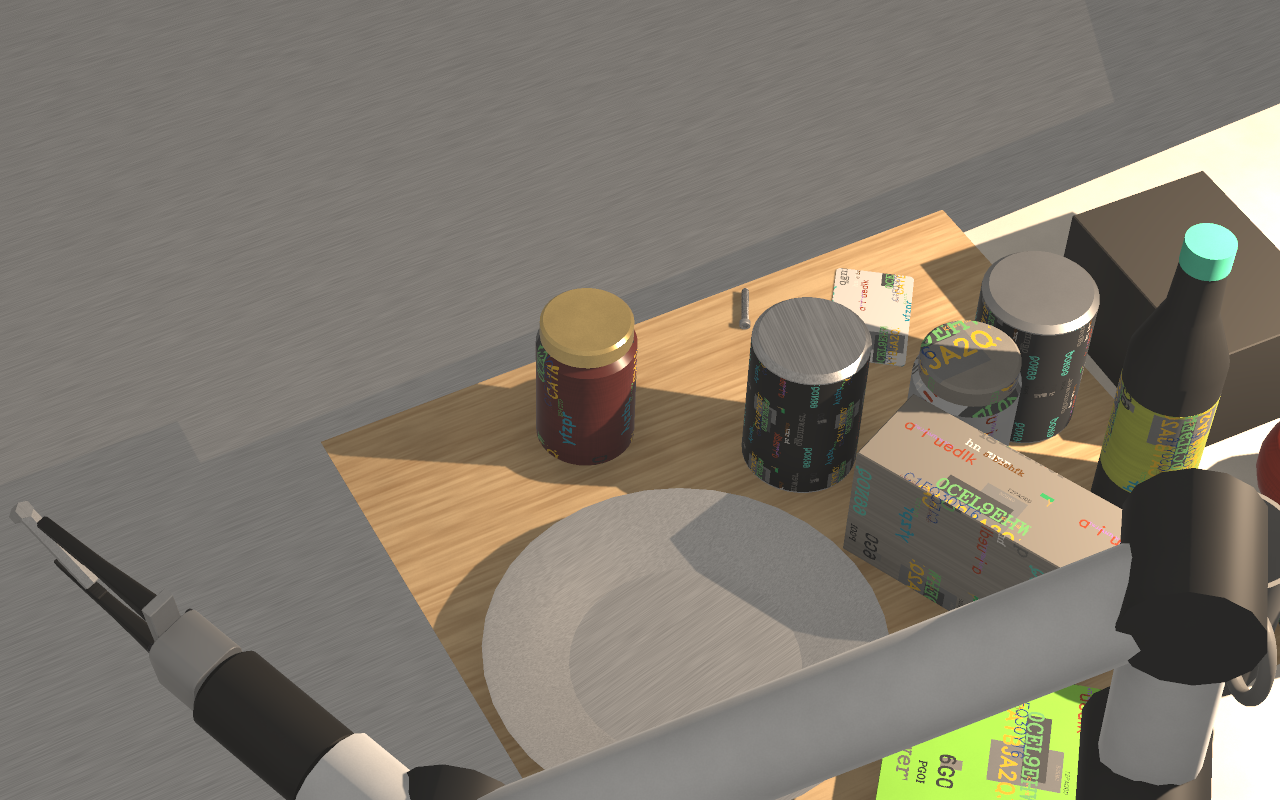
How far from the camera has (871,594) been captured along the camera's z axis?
143.2 cm

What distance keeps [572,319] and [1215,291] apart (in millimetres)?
385

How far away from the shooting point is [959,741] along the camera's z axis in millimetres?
1359

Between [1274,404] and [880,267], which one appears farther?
[880,267]

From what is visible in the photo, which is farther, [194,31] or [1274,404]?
[194,31]

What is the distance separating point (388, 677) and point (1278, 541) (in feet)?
3.698

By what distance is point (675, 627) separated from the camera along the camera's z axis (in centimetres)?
143.3

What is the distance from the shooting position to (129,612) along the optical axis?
3.822 ft

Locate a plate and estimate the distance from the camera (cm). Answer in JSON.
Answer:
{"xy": [662, 616], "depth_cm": 143.8}

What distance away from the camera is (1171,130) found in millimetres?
2890

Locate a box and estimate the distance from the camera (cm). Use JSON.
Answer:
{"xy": [965, 510], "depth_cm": 138.7}

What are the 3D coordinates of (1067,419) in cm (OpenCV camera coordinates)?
(27.9, 1.3, 154.5)

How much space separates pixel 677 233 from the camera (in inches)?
108.03

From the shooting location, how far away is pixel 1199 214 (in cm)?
156.5

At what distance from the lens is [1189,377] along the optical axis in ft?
4.555

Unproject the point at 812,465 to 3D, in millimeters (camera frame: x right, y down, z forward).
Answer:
(108, 41, 1488)

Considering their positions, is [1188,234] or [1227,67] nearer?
[1188,234]

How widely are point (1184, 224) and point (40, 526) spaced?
2.585 ft

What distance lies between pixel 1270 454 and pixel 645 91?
154.5 centimetres
